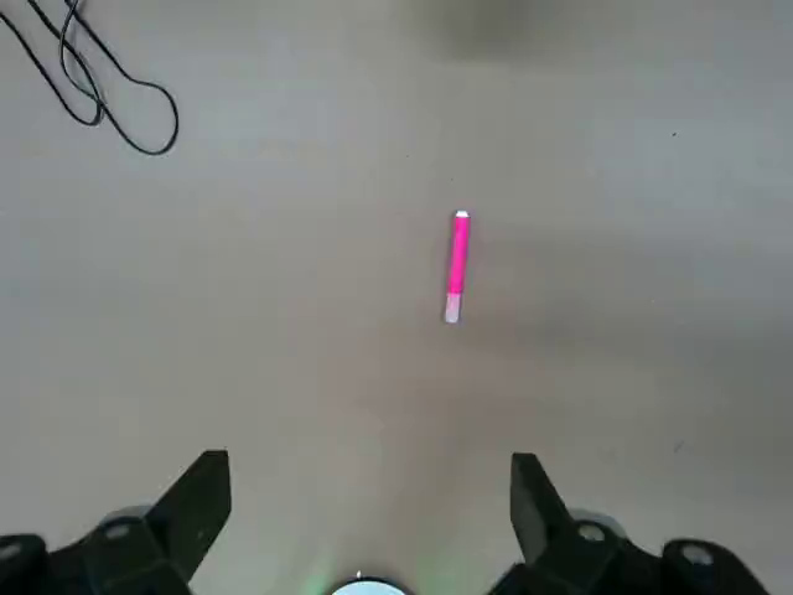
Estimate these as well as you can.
The pink marker sits 43 cm from the gripper's fingertips.
